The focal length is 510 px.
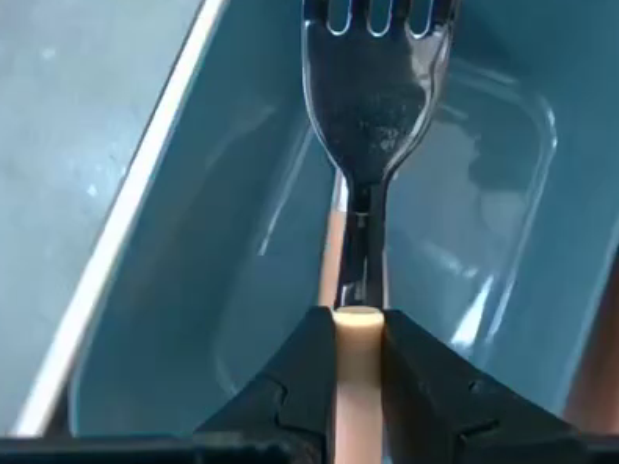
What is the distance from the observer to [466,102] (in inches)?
11.76

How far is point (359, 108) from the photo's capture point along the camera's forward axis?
10.8 centimetres

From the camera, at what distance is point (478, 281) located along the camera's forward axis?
11.28 inches

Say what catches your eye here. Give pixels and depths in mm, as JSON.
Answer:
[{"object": "orange-handled fork", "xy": [362, 96], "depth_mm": 108}]

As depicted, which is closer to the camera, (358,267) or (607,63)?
(358,267)

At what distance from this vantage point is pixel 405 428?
0.271ft

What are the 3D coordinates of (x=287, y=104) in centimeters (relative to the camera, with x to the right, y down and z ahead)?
(-1.2, -7.1, 28.5)

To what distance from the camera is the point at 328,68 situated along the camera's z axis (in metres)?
0.11

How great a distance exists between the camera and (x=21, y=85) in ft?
4.14

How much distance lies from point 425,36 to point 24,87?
140.1 centimetres

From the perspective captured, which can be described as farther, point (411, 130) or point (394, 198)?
point (394, 198)

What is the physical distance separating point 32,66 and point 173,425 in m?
1.31

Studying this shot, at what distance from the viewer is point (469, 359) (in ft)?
0.92

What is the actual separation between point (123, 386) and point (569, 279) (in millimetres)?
207

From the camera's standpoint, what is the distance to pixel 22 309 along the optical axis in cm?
118.1

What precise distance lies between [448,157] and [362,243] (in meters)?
0.21

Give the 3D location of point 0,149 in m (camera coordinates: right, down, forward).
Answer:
(-0.760, -0.202, 1.246)

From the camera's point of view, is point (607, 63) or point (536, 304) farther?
point (536, 304)
